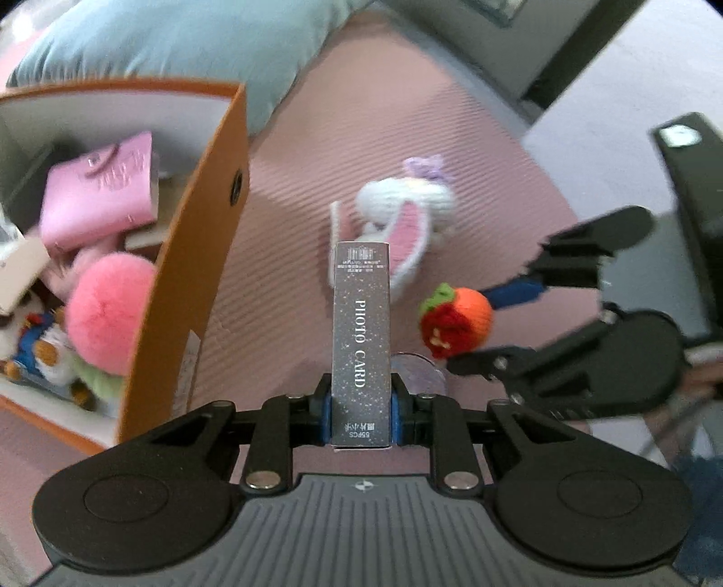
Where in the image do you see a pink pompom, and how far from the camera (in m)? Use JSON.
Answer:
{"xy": [110, 311], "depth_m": 0.152}

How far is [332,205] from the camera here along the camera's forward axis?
11.07 inches

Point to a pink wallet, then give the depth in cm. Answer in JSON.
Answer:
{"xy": [100, 190], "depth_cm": 17.1}

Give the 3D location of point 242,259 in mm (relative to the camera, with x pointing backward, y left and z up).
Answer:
(-250, 96, 34)

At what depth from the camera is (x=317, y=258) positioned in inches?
10.44

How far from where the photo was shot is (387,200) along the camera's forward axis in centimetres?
23.2

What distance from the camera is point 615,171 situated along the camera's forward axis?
0.30 m

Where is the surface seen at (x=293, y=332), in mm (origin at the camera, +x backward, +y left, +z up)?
(-242, 53, -21)

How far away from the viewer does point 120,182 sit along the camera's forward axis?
0.18 m

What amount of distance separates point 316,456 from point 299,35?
13.93 inches

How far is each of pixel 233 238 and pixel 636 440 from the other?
0.52 metres

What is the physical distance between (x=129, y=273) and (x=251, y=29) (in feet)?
0.76

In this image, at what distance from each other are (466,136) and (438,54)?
0.655ft

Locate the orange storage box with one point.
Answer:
(199, 253)

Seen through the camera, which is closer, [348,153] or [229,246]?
[229,246]

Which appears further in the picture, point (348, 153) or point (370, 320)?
point (348, 153)

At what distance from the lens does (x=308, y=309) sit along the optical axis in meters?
0.25

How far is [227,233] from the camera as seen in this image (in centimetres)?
23.2

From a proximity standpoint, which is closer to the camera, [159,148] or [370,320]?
[370,320]

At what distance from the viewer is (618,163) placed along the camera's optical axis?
0.29m
